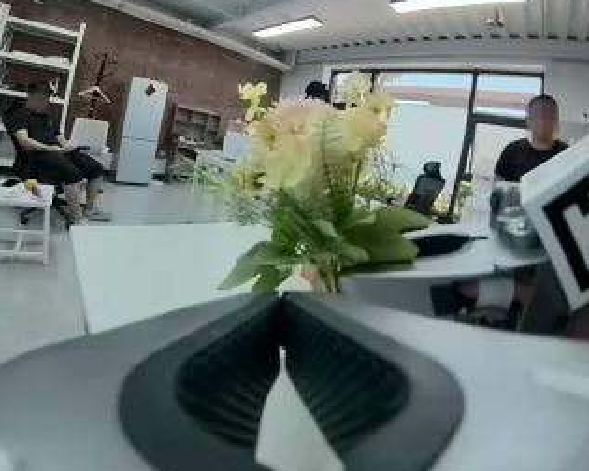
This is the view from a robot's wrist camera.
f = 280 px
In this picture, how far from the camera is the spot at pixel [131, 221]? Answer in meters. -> approx. 2.50 m
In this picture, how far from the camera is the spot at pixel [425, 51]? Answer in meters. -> approx. 3.13 m
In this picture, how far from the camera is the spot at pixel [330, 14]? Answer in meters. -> approx. 2.89 m
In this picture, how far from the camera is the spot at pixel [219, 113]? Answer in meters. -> approx. 4.42 m
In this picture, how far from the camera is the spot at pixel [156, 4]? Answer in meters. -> approx. 2.86 m
